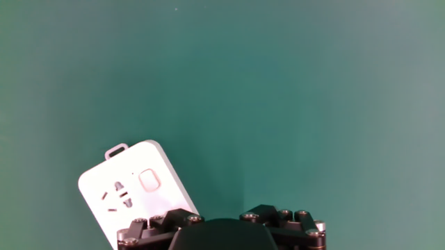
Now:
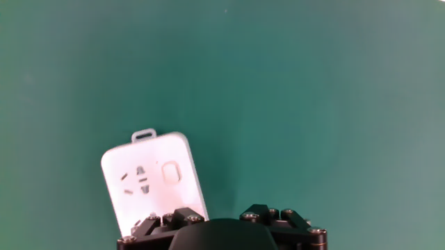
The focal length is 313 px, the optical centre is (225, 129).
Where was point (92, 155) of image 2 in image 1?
[70, 179]
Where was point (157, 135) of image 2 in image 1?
[129, 147]
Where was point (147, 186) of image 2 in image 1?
[129, 200]
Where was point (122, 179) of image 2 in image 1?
[102, 198]
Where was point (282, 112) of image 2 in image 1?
[248, 98]
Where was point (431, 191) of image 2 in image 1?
[413, 142]
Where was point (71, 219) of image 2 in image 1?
out of view
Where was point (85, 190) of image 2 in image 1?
[71, 219]
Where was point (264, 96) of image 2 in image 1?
[227, 87]
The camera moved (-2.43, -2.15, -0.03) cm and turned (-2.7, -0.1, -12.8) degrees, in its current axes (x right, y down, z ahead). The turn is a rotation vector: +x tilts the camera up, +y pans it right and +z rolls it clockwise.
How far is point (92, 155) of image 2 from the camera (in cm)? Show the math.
In image 1: (70, 179)
Lens distortion: small
Corrected for the turn = (70, 179) rotated by (2.7, 0.1, 12.8) degrees = (66, 129)
Parallax in x = 66 - 92 = -26 px
Pixels from centre = 66 - 225 = -159 px
Depth = (focal length * move right - pixels from centre * move ahead) / parallax = (313 * (-2.43) - (-159) * (-0.03)) / (-26) = (-760.59 - 4.77) / (-26) = -765.36 / (-26) = 29.4 cm
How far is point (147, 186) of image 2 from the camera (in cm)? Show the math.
In image 1: (129, 200)
Lens distortion: small
Corrected for the turn = (129, 200) rotated by (2.7, 0.1, 12.8) degrees = (119, 162)
Parallax in x = 119 - 147 = -28 px
Pixels from centre = 119 - 225 = -106 px
Depth = (focal length * move right - pixels from centre * move ahead) / parallax = (313 * (-2.43) - (-106) * (-0.03)) / (-28) = (-760.59 - 3.18) / (-28) = -763.77 / (-28) = 27.3 cm
